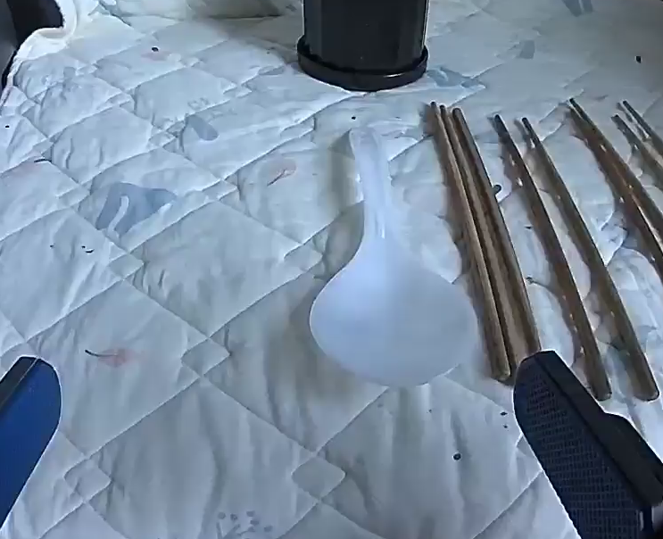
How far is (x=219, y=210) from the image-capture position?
320 mm

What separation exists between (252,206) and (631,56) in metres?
0.455

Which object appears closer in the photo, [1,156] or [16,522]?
[16,522]

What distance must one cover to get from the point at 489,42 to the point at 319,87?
20.4 centimetres

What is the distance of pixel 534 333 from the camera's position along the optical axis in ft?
0.851

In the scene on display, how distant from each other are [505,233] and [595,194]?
3.49 inches

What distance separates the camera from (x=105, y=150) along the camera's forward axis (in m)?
0.359

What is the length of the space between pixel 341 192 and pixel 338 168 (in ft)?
0.079

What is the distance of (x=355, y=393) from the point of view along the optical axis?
241 millimetres

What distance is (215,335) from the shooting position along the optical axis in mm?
260

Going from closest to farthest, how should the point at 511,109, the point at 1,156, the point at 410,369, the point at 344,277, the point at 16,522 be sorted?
1. the point at 16,522
2. the point at 410,369
3. the point at 344,277
4. the point at 1,156
5. the point at 511,109

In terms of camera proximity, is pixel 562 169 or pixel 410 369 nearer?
pixel 410 369

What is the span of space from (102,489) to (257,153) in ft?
0.778

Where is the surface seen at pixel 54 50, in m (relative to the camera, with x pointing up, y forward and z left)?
(0.217, 0.474, 0.280)

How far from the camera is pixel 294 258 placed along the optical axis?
0.972 ft

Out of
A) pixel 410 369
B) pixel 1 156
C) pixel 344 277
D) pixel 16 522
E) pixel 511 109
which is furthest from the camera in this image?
pixel 511 109

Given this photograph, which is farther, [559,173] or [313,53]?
[313,53]

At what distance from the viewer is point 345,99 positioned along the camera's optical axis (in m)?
0.412

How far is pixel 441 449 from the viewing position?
0.223m

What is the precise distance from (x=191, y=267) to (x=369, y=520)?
16.1 cm

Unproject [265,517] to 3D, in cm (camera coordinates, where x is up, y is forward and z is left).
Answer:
(-10.0, 20.4, 2.4)

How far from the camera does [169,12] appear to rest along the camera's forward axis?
1.690 feet

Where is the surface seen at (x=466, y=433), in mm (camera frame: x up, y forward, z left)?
(-72, 228, -59)
